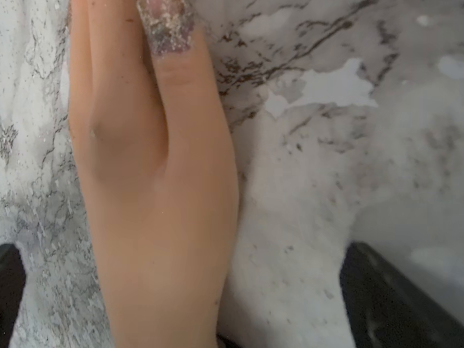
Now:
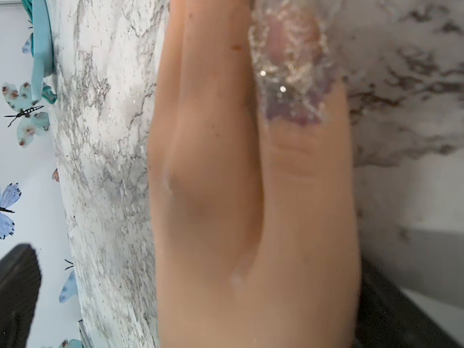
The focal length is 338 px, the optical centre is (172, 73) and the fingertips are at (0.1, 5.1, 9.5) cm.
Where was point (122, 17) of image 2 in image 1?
[25, 63]
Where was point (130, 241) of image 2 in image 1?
[53, 283]
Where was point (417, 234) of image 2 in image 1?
[249, 173]
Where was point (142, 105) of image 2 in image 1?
[53, 141]
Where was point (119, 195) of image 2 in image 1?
[36, 240]
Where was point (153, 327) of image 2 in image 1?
out of view
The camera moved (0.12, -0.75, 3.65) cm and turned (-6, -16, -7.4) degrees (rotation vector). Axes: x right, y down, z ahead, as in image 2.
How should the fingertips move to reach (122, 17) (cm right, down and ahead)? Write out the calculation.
In image 1: (25, 63)
Lens distortion: small
Corrected for the turn = (25, 63) rotated by (6, 16, 7.4) degrees = (131, 17)
Disparity in x = 131 - 122 = 9 px, too small to triangulate
Estimated depth: about 23.7 cm
Right of the camera: about -3.5 cm
Down from the camera: about -3.7 cm
From the fingertips = (right, down, depth) - fingertips = (-3.5, -3.7, 23.7) - (0.1, 5.1, 9.5) = (-3.6, -8.8, 14.2) cm
Between the fingers? no
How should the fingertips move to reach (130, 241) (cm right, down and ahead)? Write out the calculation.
In image 1: (53, 283)
Lens distortion: small, but non-square pixels can throw off triangulation
Estimated depth: about 29.8 cm
Right of the camera: about -3.7 cm
Down from the camera: about 13.9 cm
From the fingertips = (right, down, depth) - fingertips = (-3.7, 13.9, 29.8) - (0.1, 5.1, 9.5) = (-3.8, 8.8, 20.3) cm
Between the fingers? no
